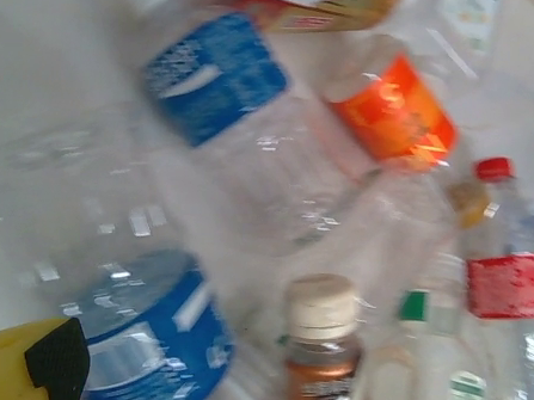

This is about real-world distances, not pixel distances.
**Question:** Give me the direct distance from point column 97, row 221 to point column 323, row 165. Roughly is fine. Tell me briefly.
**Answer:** roughly 12 centimetres

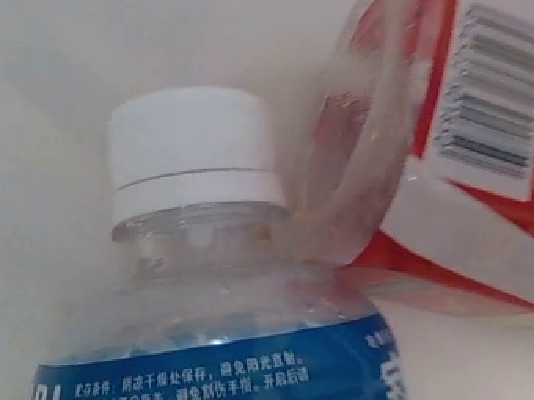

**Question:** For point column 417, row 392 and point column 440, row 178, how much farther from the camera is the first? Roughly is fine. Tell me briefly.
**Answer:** The gap is 6 centimetres.

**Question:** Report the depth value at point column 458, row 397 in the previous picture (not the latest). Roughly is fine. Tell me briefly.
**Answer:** 26 centimetres, roughly.

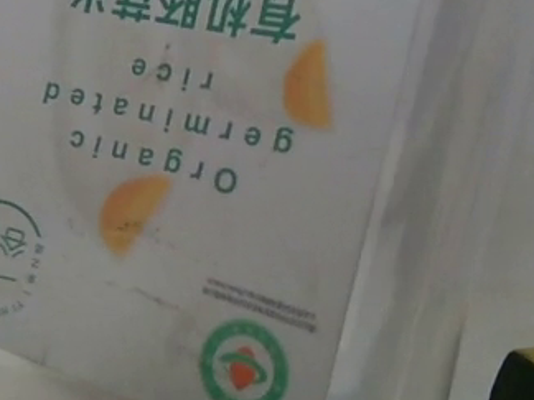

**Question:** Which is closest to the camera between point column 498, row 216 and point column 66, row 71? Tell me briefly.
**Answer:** That's point column 66, row 71.

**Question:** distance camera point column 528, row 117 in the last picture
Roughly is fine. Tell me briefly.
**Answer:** Estimated at 13 centimetres.

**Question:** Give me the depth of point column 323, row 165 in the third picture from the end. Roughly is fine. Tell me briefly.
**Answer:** 25 centimetres from the camera.

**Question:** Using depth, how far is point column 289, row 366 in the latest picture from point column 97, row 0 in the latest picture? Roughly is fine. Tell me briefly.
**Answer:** Roughly 5 centimetres in a straight line.

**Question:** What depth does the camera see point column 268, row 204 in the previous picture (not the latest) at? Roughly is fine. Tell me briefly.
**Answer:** 11 centimetres from the camera.

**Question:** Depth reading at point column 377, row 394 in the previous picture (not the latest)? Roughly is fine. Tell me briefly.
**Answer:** I'd estimate 9 centimetres.

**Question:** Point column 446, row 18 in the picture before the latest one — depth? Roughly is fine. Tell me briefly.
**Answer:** 10 centimetres, roughly.

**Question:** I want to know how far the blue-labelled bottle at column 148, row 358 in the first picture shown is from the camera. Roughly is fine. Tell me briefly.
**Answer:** 18 centimetres.

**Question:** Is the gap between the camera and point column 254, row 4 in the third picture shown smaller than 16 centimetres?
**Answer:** yes

